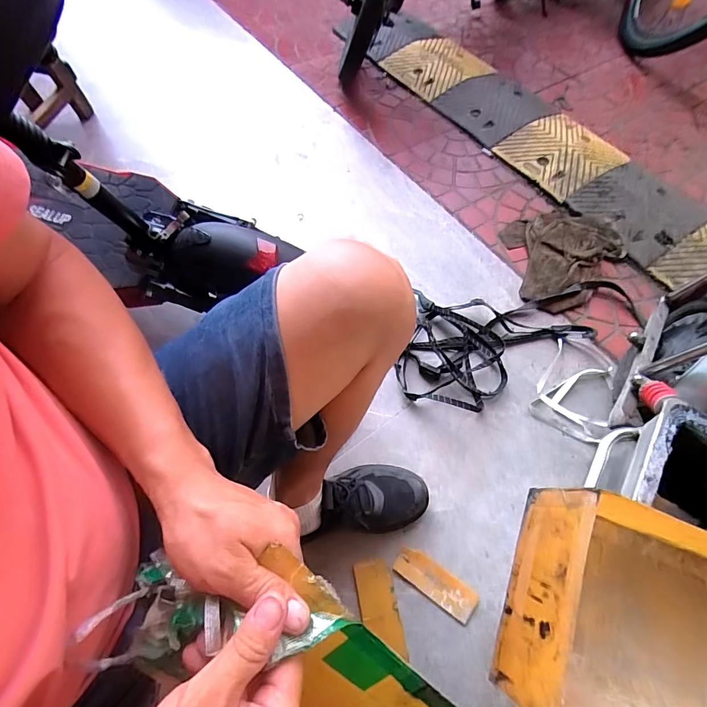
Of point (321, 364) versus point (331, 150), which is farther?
point (331, 150)

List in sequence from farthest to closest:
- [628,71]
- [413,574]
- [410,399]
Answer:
[628,71], [410,399], [413,574]

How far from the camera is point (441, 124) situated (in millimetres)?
1156

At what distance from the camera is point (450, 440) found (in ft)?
2.419

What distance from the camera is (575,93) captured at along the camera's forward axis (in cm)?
130.3

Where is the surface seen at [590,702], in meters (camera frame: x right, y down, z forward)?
(0.214, 0.315, 0.362)

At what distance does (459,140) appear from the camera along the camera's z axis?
3.725 feet

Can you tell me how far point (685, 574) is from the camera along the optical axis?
0.409m

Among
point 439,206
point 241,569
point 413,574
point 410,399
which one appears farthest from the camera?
point 439,206

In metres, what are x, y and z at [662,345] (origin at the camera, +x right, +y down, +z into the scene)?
(0.498, -0.013, 0.646)

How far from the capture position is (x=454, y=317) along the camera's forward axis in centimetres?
79.6

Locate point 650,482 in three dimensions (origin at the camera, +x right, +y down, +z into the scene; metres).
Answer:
(0.325, 0.141, 0.438)

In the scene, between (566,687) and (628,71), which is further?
(628,71)

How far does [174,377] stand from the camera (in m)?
0.391

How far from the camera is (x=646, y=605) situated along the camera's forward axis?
1.304ft

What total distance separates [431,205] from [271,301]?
74.3 centimetres

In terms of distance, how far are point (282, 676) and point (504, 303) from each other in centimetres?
76.4

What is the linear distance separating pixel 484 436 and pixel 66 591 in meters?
0.645

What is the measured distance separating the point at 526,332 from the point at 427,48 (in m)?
1.137

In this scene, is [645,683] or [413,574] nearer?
[645,683]

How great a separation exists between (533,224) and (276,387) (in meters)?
0.835

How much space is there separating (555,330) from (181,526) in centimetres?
77.2

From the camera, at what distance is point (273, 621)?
25.1 centimetres
